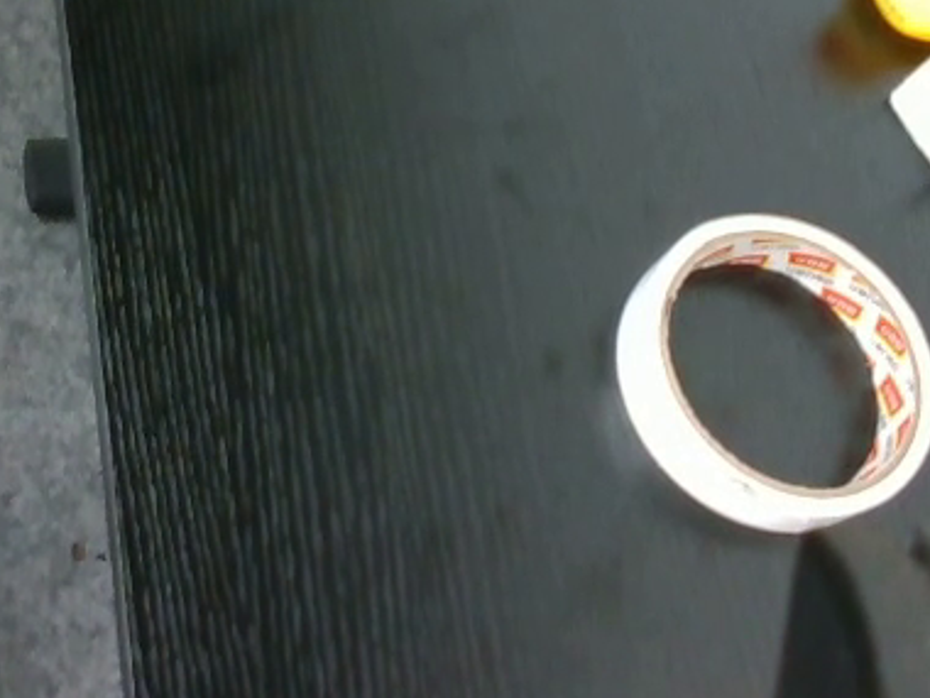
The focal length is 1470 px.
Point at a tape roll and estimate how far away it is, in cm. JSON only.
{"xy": [777, 373], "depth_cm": 44.9}
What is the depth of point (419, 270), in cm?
42.7
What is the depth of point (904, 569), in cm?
10.4
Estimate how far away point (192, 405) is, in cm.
39.6
